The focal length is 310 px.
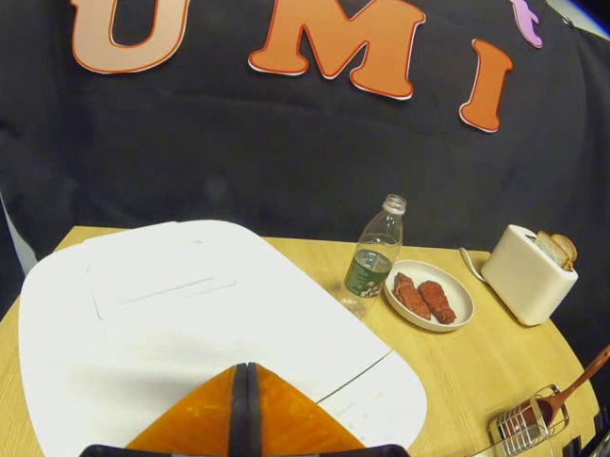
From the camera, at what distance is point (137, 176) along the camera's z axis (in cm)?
62.0

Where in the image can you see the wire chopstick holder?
(525,429)

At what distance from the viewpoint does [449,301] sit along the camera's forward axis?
0.544m

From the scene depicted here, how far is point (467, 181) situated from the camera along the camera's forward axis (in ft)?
2.460

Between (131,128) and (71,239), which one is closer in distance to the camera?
(71,239)

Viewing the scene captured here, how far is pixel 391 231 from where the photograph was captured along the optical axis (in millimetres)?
398

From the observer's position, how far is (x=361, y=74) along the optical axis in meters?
0.563

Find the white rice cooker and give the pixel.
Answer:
(169, 320)

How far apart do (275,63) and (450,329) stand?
64.2 cm

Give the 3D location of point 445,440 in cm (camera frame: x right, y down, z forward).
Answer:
(20.0, 28.9, 26.0)

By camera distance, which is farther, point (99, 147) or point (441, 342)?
point (99, 147)

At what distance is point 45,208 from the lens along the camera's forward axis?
0.615 metres

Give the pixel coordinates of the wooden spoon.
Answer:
(593,366)

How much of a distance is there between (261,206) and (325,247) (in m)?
0.186

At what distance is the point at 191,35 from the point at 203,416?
0.671m

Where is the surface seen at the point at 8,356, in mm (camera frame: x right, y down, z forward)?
(-392, 196, 220)

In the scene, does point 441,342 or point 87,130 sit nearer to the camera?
point 441,342

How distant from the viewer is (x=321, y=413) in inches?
3.84

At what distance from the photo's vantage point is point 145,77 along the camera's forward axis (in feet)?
1.625

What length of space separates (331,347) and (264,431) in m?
0.102
